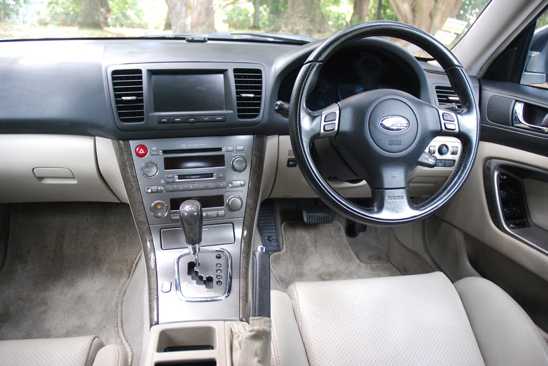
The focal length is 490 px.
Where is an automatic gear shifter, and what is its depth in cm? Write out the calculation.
Pixel: (192, 226)
Edges: (189, 199), (196, 266)
Span in the image = sqrt((196 - 189)**2 + (266 - 199)**2) = 67 px
True span ~ 13.3 cm
Distance from the camera = focal length * true span / span in the image = 490 * 13.3 / 67 = 97.3 cm
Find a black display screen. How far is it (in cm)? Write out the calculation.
Pixel: (188, 92)
Edges: (152, 92), (224, 92)
Span in the image = 224 - 152 = 72 px
True span ~ 15.6 cm
Distance from the camera = focal length * true span / span in the image = 490 * 15.6 / 72 = 106.2 cm
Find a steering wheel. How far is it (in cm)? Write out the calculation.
Pixel: (383, 130)
Edges: (328, 39), (432, 213)
Span in the image = sqrt((432 - 328)**2 + (213 - 39)**2) = 203 px
True span ~ 36.5 cm
Distance from the camera = focal length * true span / span in the image = 490 * 36.5 / 203 = 88.1 cm
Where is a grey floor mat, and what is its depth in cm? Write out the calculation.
Pixel: (321, 255)
Edges: (274, 253), (401, 274)
Span in the image = sqrt((401 - 274)**2 + (274 - 253)**2) = 129 px
True span ~ 40.2 cm
Distance from the camera = focal length * true span / span in the image = 490 * 40.2 / 129 = 152.7 cm
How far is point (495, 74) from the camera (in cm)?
121.8
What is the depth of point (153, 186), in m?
1.109
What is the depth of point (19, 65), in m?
1.038
